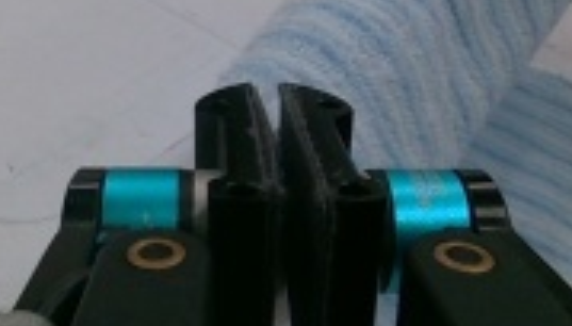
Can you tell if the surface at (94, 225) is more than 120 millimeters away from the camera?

no

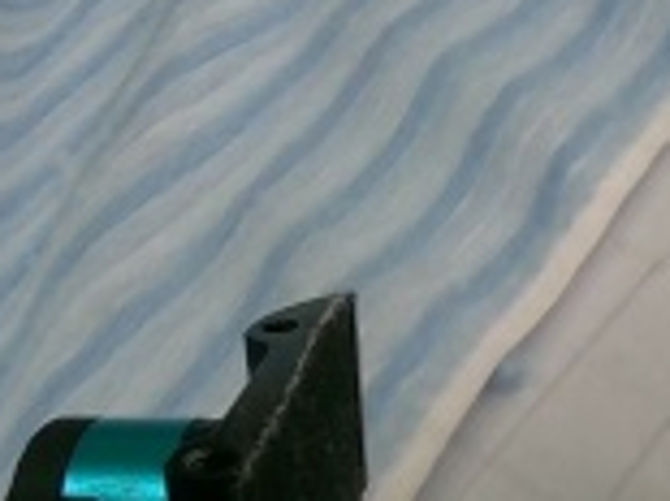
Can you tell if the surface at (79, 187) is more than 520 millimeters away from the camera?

no

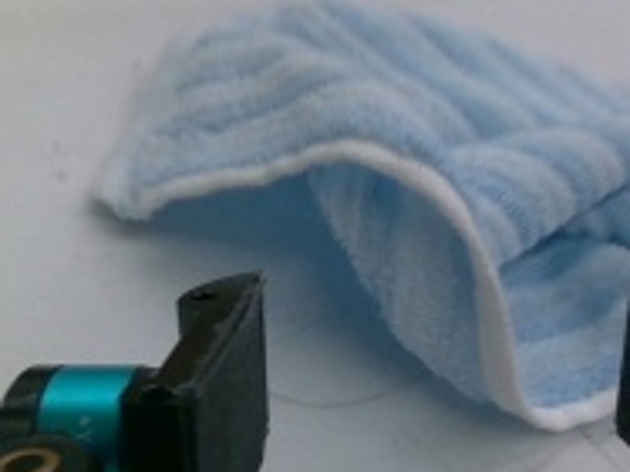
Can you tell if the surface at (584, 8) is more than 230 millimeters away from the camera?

yes

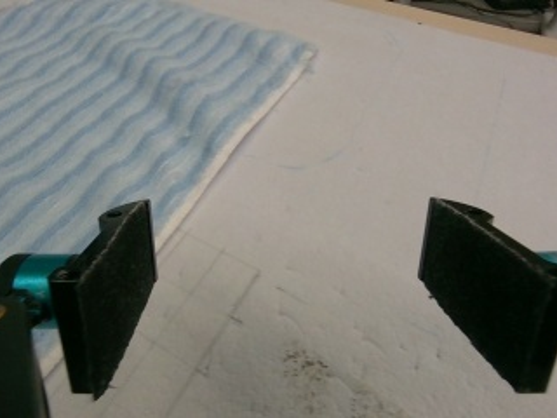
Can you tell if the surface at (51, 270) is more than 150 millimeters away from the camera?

no

